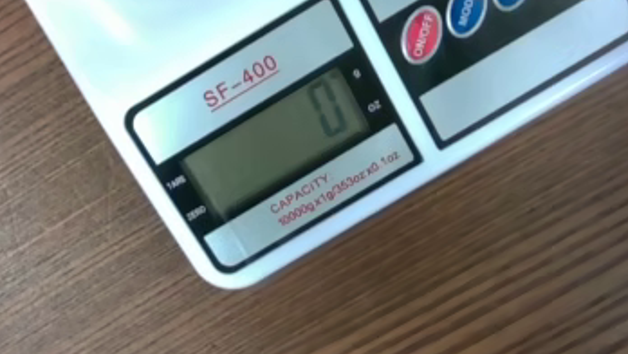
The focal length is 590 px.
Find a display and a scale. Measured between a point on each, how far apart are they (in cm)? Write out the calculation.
Display: at (313, 121), depth ≈ 16.5 cm
Scale: at (302, 73), depth ≈ 16.2 cm
Difference across the image ≈ 1.4 cm
Depth difference = 16.5 − 16.2 = 0.3 cm
Distance = √(difference across the image² + depth difference²) = √(1.4² + 0.3²) = 1.4 cm
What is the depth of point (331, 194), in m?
0.169
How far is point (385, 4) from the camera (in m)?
0.160
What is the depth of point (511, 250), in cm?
18.7
